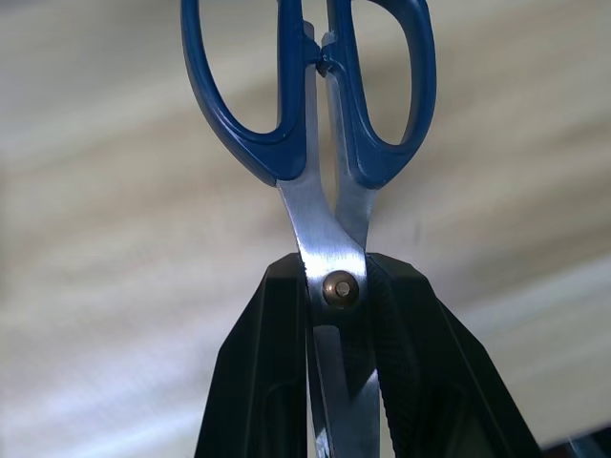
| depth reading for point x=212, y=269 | 7.1 inches |
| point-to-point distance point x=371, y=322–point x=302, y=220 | 1.1 inches |
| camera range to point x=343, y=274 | 3.5 inches |
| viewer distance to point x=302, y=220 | 3.5 inches |
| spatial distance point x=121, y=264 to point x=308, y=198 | 5.3 inches |
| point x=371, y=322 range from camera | 3.4 inches |
